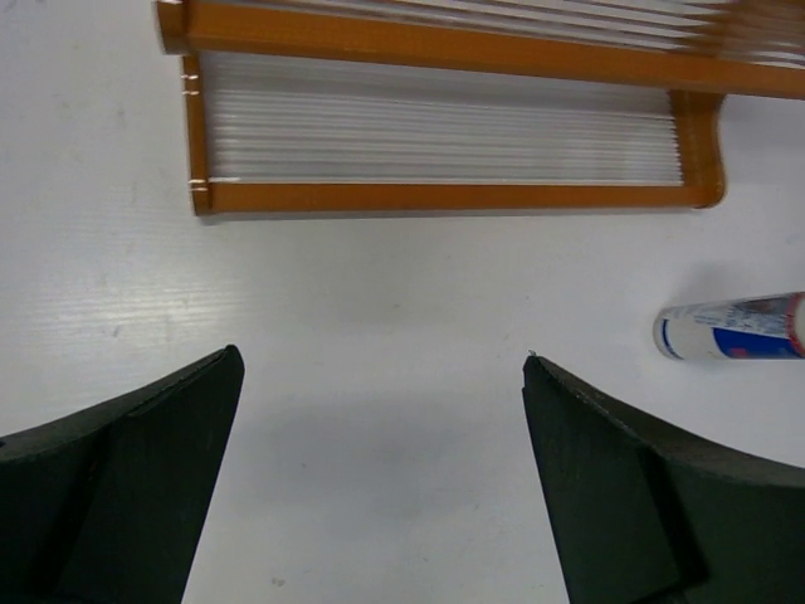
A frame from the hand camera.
### How far to the left or right of where the gripper is pointing is the can at (752, 327)?
(1) left: 11.1 inches (2) right: 11.1 inches
2

### Depth to the can at (752, 327), please.
(1) 15.2 inches (2) 44.6 inches (3) 21.7 inches (4) 31.1 inches
1

